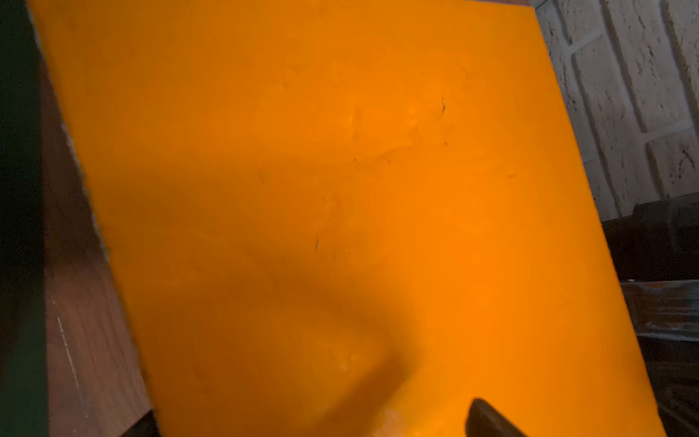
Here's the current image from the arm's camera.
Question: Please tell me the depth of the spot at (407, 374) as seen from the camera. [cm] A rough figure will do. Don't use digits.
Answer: ten centimetres

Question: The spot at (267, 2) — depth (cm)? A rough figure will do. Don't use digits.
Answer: eleven centimetres

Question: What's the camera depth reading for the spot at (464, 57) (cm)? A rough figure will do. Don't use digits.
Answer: sixteen centimetres

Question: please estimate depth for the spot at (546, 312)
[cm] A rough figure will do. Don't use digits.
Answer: fifteen centimetres

